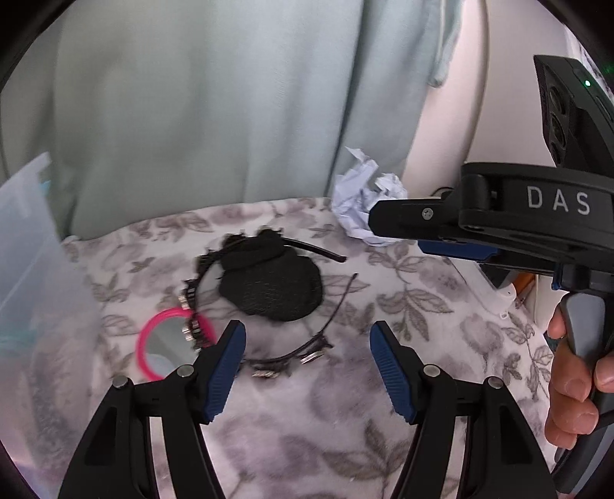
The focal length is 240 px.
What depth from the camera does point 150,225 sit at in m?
0.290

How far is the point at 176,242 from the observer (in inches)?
10.70

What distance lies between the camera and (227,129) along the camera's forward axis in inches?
9.59

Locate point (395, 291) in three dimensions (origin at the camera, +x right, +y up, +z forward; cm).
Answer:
(9.4, -3.2, 22.8)

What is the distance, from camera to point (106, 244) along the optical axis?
0.264 m

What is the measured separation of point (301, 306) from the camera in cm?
19.7

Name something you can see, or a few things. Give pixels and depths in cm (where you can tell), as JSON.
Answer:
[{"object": "clear plastic box", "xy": [35, 276]}, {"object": "pink-rimmed round mirror", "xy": [169, 344]}, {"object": "black studded headband", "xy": [292, 355], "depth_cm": 17.4}]

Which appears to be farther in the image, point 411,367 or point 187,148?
point 187,148

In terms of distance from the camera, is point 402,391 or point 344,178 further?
point 344,178

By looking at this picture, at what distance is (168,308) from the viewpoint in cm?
20.0

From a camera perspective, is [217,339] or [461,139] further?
[461,139]

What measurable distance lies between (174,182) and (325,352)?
0.280 metres

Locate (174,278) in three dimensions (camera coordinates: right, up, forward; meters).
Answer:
(-0.142, -0.020, 0.229)

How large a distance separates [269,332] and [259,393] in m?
0.054

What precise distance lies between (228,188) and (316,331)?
22.2 centimetres

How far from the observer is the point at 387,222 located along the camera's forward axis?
11.1 cm

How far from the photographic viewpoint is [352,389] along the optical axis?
6.12 inches

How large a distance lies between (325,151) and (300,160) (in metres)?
0.034
